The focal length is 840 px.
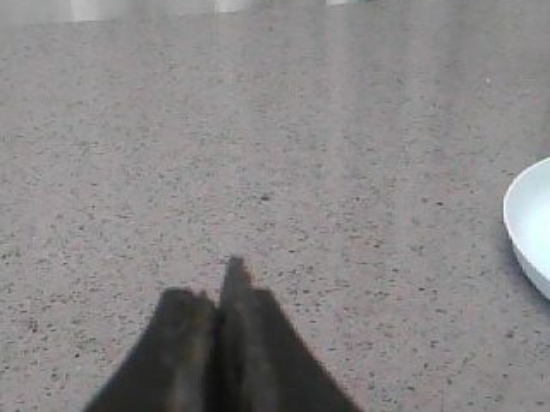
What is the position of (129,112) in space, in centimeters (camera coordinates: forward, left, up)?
(58.4, 10.2, 6.6)

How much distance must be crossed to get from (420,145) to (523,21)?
0.886 ft

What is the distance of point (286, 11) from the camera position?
78.0 centimetres

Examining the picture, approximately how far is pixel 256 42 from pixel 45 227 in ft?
1.03

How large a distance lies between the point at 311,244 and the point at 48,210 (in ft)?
0.49

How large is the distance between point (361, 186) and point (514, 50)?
0.26 meters

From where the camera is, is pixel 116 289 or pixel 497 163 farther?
pixel 497 163

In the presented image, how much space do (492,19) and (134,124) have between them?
0.36m

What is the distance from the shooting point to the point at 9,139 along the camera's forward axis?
54.7 centimetres

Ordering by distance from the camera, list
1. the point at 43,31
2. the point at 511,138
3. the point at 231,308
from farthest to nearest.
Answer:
the point at 43,31 → the point at 511,138 → the point at 231,308

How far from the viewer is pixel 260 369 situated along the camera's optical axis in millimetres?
96

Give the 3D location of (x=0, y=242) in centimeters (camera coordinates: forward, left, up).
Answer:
(44.3, 14.6, -2.0)

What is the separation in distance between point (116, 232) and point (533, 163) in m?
0.25

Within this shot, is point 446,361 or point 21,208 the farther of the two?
point 21,208

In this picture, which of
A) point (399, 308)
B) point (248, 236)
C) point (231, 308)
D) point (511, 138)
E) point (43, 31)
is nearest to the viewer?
point (231, 308)

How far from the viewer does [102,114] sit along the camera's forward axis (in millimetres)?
581

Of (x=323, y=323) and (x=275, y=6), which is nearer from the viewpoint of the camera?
(x=323, y=323)

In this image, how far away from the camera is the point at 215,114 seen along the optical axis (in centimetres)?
58.1

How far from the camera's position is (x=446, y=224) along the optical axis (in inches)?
18.09

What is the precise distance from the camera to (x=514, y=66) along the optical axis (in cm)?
65.5

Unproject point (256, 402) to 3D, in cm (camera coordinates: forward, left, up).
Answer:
(9.0, 0.2, -2.1)

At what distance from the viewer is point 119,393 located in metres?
0.09

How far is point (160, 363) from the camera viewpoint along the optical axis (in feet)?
0.32
